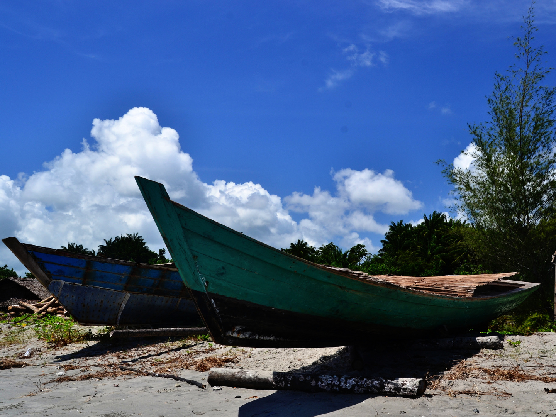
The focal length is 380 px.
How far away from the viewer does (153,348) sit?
769 centimetres

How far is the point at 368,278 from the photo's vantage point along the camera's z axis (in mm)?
5189

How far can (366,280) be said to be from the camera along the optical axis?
4530 mm

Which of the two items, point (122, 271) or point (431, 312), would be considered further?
point (122, 271)

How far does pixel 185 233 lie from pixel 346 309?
2150 mm

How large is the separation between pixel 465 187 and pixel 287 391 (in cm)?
1302

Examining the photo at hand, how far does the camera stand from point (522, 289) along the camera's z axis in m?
8.27

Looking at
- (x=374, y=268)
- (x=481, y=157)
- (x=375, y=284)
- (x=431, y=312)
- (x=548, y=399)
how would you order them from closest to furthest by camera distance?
(x=548, y=399), (x=375, y=284), (x=431, y=312), (x=481, y=157), (x=374, y=268)

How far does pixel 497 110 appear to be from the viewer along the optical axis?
46.9ft

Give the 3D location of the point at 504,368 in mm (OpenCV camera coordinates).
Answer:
(2831, 2011, 4676)

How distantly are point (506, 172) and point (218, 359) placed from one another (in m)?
12.8

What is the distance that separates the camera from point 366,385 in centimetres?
407

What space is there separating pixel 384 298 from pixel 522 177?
38.7 ft

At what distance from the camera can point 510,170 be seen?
45.0 ft

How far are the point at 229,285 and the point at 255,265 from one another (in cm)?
35

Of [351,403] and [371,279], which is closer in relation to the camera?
[351,403]

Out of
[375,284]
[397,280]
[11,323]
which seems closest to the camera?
[375,284]

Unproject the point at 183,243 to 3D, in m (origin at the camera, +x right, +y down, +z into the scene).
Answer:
(-0.98, 0.37, 3.98)

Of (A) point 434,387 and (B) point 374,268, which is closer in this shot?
(A) point 434,387

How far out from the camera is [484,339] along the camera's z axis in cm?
560

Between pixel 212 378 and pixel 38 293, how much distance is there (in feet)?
47.9

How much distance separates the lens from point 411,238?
29.6 metres

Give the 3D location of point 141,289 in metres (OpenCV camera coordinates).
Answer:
(-3.22, 1.92, 9.09)
